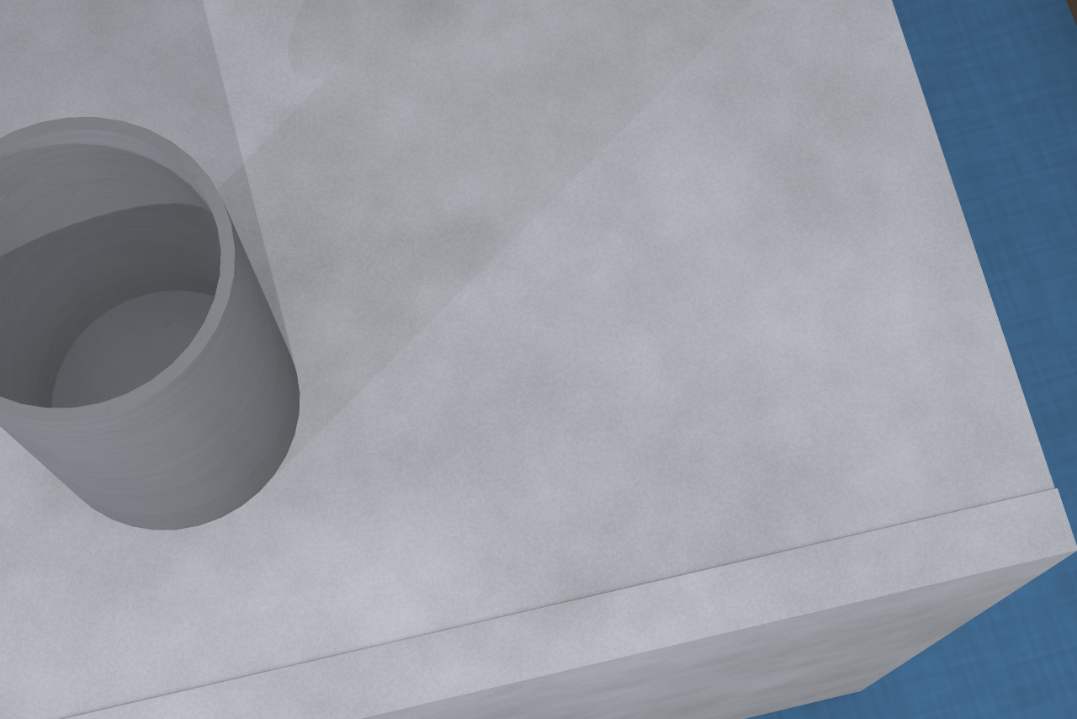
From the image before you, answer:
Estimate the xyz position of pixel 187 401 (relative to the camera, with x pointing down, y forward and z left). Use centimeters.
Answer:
(0.9, 36.7, 7.6)

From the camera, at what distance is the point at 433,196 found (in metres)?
0.481

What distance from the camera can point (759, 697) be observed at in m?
0.656

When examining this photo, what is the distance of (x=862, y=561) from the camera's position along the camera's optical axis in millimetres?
449

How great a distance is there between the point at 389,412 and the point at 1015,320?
43.2 cm

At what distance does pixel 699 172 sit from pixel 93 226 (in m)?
0.170

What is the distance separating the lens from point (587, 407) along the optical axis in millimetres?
462

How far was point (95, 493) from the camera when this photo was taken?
41.7cm

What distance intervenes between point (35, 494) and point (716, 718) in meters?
0.346

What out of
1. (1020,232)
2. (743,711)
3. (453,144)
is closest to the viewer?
(453,144)

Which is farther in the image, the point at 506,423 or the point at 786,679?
the point at 786,679

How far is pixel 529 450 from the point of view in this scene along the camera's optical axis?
1.503 ft

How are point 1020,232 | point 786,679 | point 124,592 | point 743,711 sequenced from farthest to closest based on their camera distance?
point 1020,232 > point 743,711 > point 786,679 > point 124,592

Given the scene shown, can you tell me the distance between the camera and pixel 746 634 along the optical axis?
456 millimetres

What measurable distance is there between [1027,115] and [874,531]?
1.452 ft

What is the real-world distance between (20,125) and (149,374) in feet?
0.287

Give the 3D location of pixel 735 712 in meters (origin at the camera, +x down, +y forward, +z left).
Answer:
(0.146, 0.700, -0.081)

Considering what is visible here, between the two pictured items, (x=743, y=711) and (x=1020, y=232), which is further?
(x=1020, y=232)

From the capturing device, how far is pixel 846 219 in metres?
0.479

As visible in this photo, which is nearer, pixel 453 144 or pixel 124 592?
pixel 124 592

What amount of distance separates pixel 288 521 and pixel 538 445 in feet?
0.229

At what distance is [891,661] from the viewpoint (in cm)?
64.0

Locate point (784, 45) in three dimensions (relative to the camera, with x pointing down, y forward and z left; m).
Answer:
(-0.092, 0.496, -0.072)
